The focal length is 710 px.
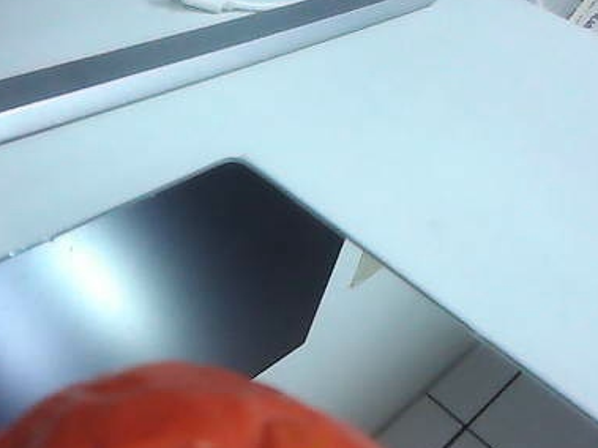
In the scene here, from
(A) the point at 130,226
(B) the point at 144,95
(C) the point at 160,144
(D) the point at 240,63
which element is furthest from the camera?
(D) the point at 240,63

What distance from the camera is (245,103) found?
0.248 metres

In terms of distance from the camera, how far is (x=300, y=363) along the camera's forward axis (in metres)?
0.167

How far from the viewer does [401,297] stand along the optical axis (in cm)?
19.1

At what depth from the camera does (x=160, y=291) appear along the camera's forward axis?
175mm

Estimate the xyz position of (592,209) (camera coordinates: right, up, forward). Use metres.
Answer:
(0.097, 0.005, 0.241)

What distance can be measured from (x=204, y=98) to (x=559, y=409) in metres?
0.147

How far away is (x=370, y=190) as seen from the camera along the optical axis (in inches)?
8.84

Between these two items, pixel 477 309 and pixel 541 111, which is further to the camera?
pixel 541 111

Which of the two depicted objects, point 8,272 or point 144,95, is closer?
point 8,272

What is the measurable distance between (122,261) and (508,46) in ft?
0.718

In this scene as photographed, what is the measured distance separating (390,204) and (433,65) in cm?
10.0

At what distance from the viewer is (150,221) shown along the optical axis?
193mm

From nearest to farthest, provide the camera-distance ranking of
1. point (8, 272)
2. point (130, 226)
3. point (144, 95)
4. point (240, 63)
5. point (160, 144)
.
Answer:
point (8, 272) < point (130, 226) < point (160, 144) < point (144, 95) < point (240, 63)

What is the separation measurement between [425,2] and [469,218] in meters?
0.154

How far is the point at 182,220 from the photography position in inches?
7.71

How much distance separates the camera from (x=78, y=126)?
21.9cm

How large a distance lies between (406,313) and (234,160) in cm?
7.3

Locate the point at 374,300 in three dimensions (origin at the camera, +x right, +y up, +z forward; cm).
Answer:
(2.0, -2.0, 18.8)

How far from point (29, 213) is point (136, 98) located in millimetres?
69

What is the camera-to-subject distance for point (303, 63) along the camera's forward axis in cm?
27.7

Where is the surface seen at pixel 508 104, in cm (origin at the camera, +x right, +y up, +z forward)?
(8.2, 4.6, 28.4)
